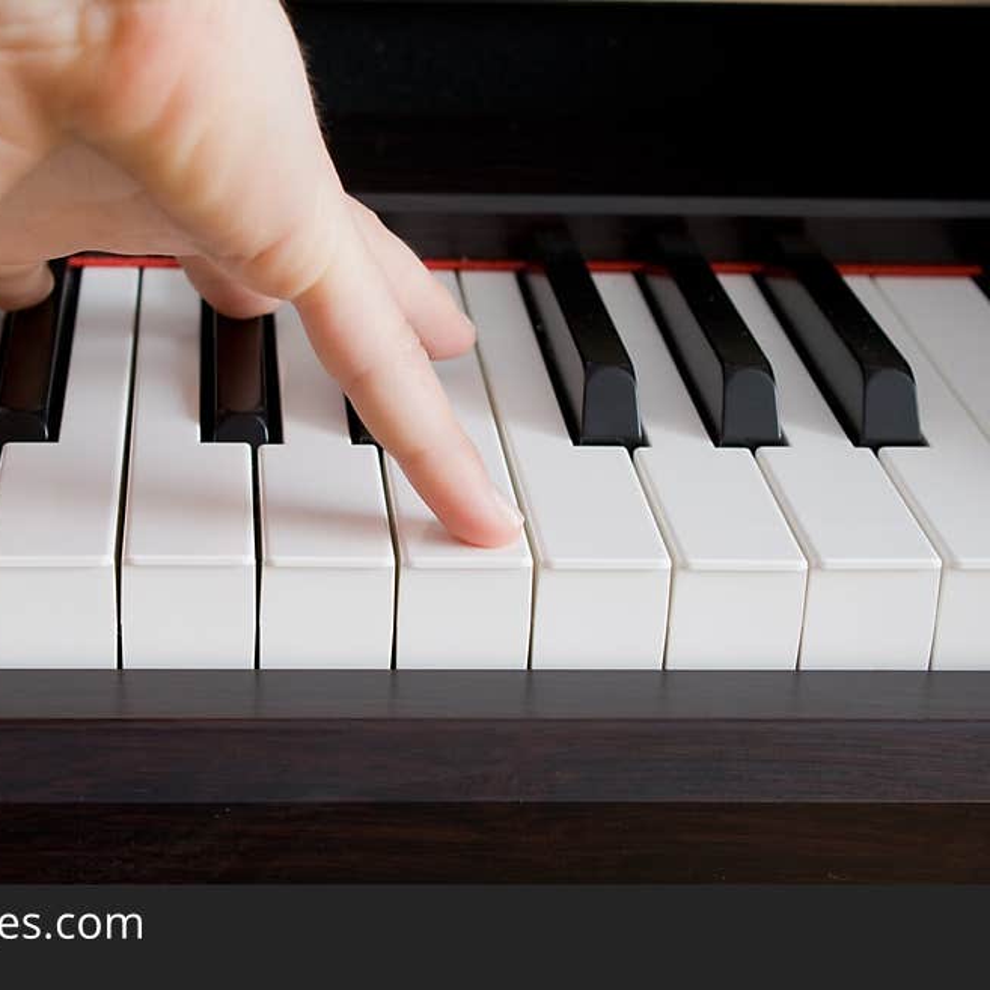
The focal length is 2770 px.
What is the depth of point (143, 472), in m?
0.48
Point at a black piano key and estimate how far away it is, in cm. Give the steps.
Pixel: (583, 348)
Edges: (543, 234), (617, 443)
Apparent size = √((617 - 543)² + (443 - 234)²) = 222 px
Real size ≈ 4.1 cm
Depth = focal length · real size / apparent size = 2770 · 4.1 / 222 = 51.2 cm
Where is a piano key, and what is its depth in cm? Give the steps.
Pixel: (184, 504)
Edges: (163, 268), (196, 666)
Apparent size = √((196 - 163)² + (666 - 268)²) = 399 px
Real size ≈ 6.7 cm
Depth = focal length · real size / apparent size = 2770 · 6.7 / 399 = 46.5 cm
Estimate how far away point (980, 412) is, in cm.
51.3
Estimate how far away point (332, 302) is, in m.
0.45
